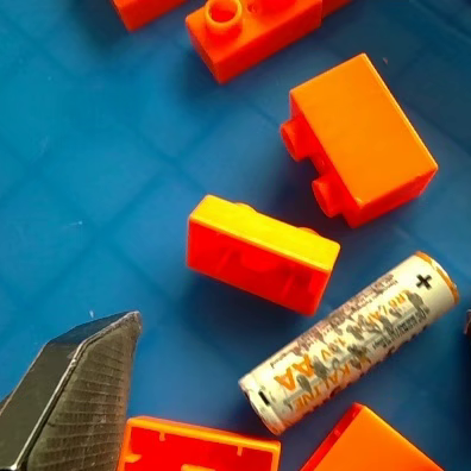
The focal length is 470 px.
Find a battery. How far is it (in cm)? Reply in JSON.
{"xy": [350, 340], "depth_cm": 9.9}
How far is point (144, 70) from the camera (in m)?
0.13
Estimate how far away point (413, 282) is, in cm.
10.1
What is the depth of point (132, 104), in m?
0.13
